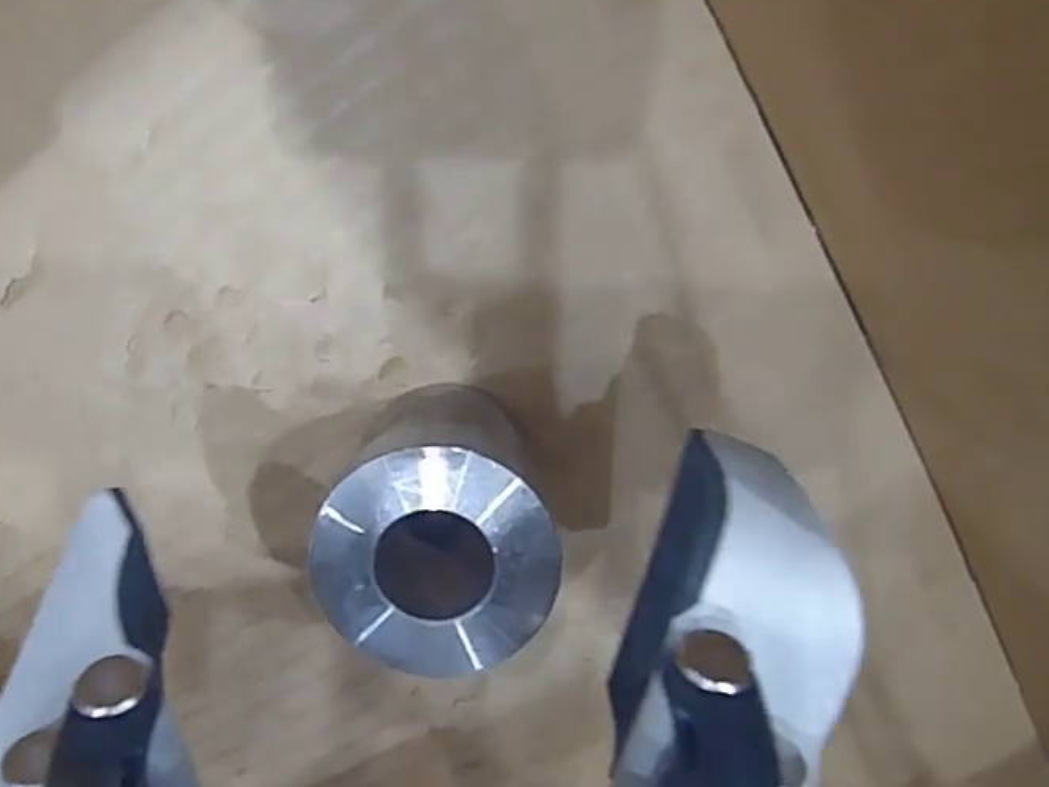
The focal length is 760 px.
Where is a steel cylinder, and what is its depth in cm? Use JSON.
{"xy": [436, 633], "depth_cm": 12.8}
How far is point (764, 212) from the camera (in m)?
0.145
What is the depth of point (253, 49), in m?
0.141
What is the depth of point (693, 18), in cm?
13.4
